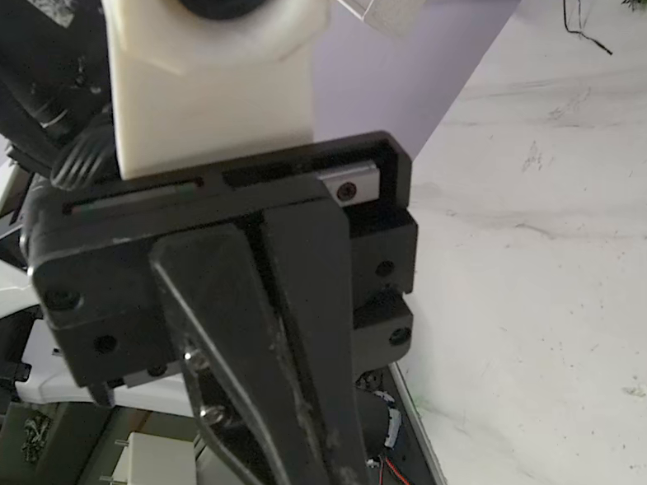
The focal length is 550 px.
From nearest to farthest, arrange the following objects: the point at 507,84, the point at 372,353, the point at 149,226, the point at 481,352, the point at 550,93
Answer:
the point at 149,226, the point at 372,353, the point at 481,352, the point at 550,93, the point at 507,84

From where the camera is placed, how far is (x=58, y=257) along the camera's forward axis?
12.7 cm

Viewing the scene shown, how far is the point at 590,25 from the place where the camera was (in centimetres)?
53.0

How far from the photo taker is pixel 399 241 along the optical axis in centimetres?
16.8

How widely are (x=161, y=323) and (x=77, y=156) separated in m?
0.064

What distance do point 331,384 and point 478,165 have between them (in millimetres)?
519

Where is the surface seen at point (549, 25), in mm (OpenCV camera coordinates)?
(236, -208, 580)

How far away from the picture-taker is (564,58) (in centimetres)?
54.4

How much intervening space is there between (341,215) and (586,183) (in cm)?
39.4

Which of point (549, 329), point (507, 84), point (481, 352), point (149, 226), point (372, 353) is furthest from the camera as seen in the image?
point (507, 84)

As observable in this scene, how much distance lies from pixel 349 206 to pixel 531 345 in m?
0.342

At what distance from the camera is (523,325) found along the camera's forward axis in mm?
465

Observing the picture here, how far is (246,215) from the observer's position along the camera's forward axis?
13.6cm

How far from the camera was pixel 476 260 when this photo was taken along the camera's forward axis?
0.545 m

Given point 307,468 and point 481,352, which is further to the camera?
point 481,352

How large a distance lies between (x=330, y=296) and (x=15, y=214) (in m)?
0.230

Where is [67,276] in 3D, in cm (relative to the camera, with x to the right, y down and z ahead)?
(-5.8, 0.8, 13.0)

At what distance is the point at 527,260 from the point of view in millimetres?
488

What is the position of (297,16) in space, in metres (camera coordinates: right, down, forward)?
(-0.004, -0.037, 0.101)

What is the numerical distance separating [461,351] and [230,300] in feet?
1.413

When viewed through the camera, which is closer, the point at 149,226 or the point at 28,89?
the point at 149,226

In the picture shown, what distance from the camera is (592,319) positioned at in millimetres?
412

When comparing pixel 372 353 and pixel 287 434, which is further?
pixel 372 353
